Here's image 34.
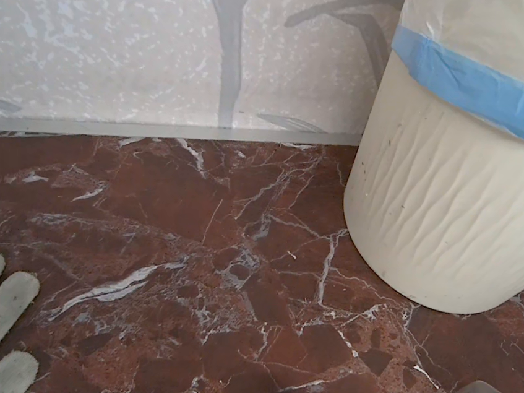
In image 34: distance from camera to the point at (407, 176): 34.4 centimeters
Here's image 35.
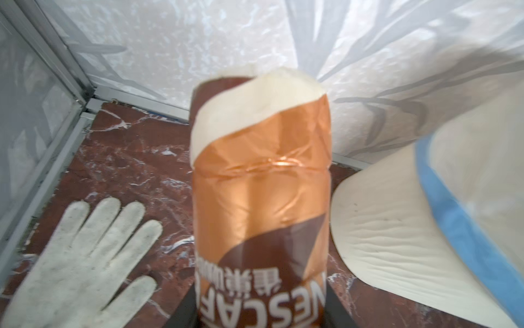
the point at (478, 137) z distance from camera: 17.6 centimeters
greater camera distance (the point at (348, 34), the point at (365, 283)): the point at (365, 283)
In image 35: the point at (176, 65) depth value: 29.6 centimeters
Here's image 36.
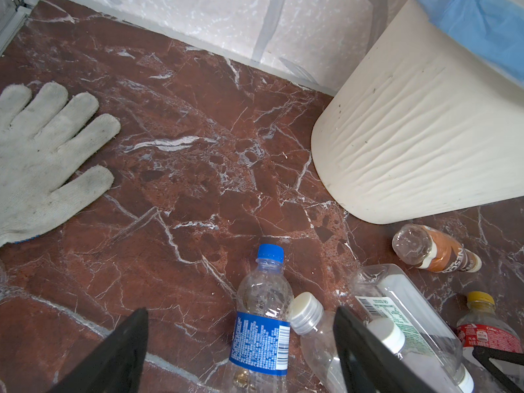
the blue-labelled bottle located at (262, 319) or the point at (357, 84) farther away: the point at (357, 84)
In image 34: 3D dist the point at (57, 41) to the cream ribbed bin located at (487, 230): 45.1 centimeters
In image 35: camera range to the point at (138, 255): 26.7 centimeters
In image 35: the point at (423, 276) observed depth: 22.3 centimeters
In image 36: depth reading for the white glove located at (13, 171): 20.6 centimeters
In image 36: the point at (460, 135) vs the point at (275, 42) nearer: the point at (460, 135)
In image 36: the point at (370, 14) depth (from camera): 37.3 centimeters
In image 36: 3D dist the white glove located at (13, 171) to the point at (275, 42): 42.1 centimeters
